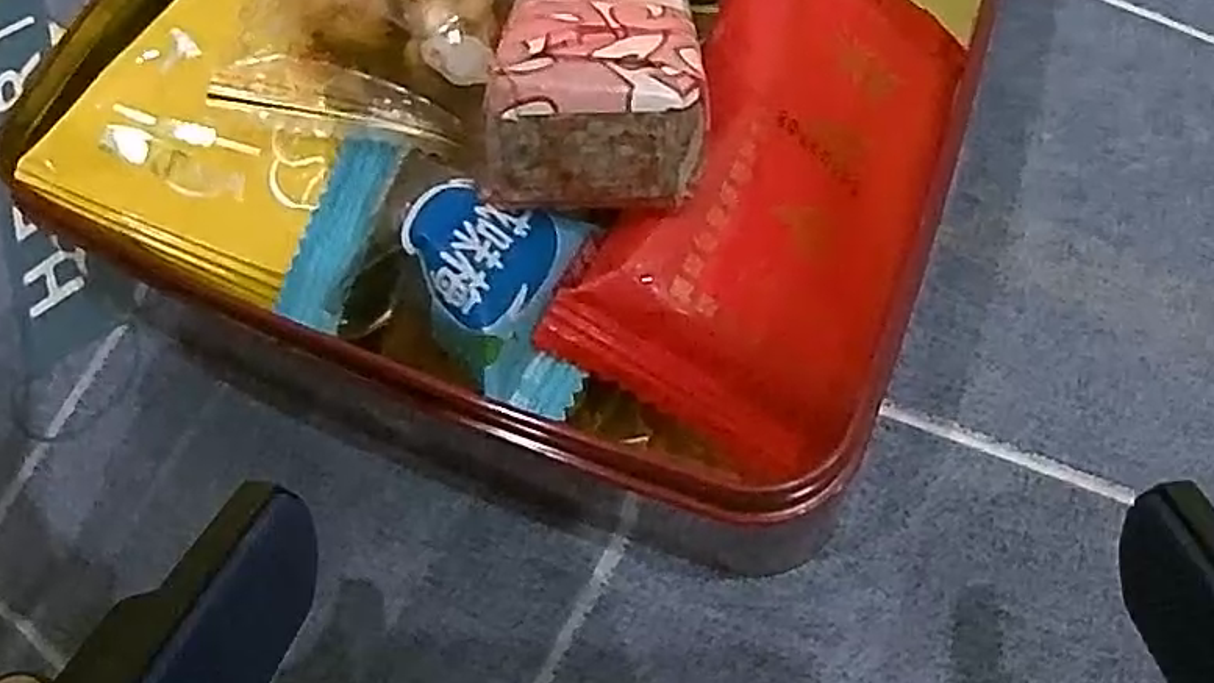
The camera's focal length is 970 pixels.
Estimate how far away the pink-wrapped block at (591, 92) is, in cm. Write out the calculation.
Real size ≈ 3.2 cm
Edges: (485, 92), (706, 92)
Apparent size = 706 − 485 = 221 px
Depth = focal length × real size / apparent size = 970 × 3.2 / 221 = 14.0 cm
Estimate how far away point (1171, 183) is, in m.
0.203
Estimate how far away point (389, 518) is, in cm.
16.8
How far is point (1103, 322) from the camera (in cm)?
18.6
